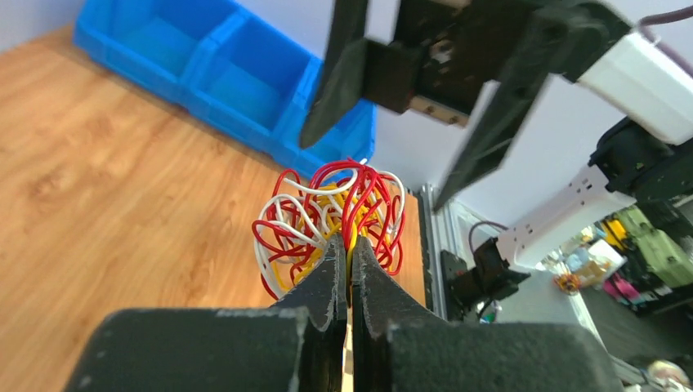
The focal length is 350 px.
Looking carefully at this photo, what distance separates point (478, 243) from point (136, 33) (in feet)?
2.712

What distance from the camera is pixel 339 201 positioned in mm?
159

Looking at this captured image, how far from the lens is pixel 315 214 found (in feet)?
0.526

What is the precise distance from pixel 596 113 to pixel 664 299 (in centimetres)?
400.3

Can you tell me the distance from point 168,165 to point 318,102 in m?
0.347

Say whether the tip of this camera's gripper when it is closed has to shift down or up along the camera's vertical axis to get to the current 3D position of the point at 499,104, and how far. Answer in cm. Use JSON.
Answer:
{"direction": "up", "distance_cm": 7.1}

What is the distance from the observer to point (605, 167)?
461mm

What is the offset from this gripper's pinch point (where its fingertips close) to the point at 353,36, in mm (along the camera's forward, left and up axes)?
(80, -2, 124)

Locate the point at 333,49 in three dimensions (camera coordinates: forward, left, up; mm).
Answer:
(231, 13, 98)

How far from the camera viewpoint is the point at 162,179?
46.9 centimetres

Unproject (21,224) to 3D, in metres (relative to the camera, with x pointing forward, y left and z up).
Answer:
(0.346, 0.328, -0.025)

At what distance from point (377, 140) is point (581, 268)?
3.332 metres

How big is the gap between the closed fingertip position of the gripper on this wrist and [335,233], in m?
0.011

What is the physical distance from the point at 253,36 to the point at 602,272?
379.2 cm

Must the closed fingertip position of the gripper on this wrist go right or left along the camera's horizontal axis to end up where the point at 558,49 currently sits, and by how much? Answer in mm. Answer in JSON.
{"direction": "right", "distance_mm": 109}

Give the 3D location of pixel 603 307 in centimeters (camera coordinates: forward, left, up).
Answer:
(329.4, -236.1, -102.1)

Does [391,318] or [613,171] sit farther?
[613,171]

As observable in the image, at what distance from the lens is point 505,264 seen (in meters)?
0.574

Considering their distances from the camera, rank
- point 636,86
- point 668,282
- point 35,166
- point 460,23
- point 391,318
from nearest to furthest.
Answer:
point 391,318
point 460,23
point 636,86
point 35,166
point 668,282

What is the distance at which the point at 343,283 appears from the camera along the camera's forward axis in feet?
0.309

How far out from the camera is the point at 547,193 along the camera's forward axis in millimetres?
901

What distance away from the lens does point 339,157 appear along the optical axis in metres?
0.730

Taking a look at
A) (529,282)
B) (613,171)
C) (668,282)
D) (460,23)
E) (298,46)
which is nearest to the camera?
(460,23)

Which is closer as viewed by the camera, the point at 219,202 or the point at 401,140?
the point at 219,202

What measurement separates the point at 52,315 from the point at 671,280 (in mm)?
4601

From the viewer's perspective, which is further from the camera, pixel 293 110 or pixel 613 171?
pixel 293 110

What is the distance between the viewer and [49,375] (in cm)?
29.5
